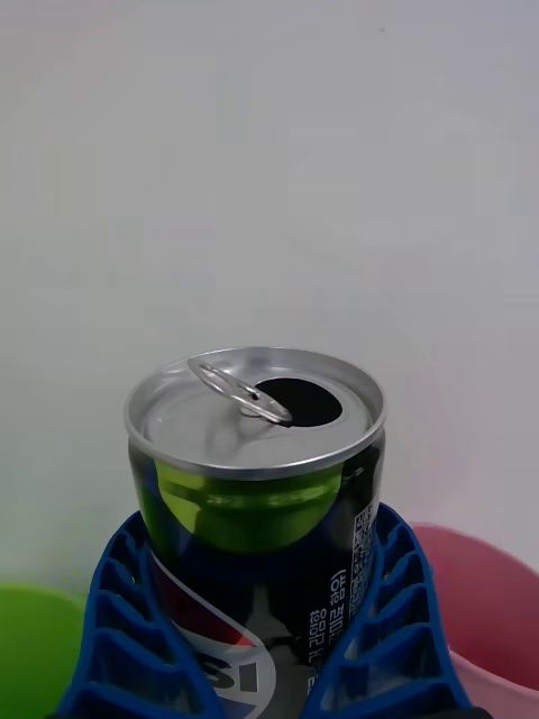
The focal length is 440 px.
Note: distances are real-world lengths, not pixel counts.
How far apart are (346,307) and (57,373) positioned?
7.25 inches

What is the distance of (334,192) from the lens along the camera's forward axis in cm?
27.6

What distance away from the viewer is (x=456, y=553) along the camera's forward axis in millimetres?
397

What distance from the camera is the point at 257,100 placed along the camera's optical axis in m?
0.25

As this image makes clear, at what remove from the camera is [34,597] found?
9.28 inches

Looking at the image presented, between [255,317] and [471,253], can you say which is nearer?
[255,317]

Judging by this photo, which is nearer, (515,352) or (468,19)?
(468,19)

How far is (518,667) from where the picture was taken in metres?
0.34

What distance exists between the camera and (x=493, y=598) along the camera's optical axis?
379 millimetres

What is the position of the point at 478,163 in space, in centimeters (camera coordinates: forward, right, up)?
(31.7, 15.3, 14.4)

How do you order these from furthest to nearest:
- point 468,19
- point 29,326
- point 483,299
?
point 483,299, point 468,19, point 29,326

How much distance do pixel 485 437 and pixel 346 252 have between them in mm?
235

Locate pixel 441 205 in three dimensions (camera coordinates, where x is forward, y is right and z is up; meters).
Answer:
(0.311, 0.124, 0.111)

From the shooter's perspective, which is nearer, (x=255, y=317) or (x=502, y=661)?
(x=255, y=317)

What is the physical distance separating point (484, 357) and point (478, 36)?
232 millimetres

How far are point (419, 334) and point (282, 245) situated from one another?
13.3 cm

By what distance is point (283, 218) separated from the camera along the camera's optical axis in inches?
10.48

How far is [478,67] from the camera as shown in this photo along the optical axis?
0.30 m

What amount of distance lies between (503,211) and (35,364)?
343mm

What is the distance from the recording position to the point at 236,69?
24.3 cm

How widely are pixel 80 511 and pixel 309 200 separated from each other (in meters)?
0.23

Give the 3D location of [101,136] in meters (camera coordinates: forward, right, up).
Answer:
(0.231, -0.087, 0.119)

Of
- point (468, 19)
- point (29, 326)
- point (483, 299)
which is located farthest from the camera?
point (483, 299)
